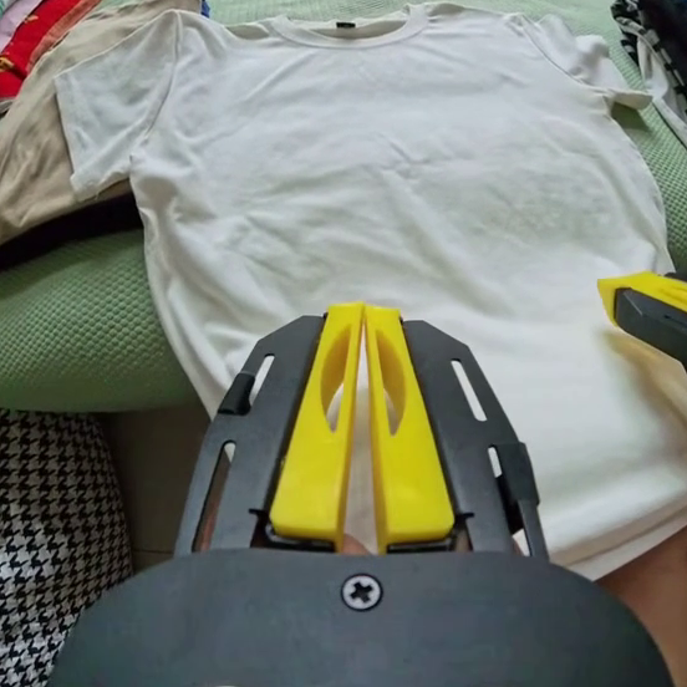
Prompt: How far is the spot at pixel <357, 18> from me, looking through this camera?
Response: 32.9 cm

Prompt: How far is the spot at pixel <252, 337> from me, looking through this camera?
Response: 24.8 cm

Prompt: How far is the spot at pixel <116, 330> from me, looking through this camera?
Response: 26.1 cm

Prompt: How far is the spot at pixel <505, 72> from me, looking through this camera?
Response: 28.7 cm

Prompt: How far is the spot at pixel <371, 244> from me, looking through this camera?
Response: 25.1 cm

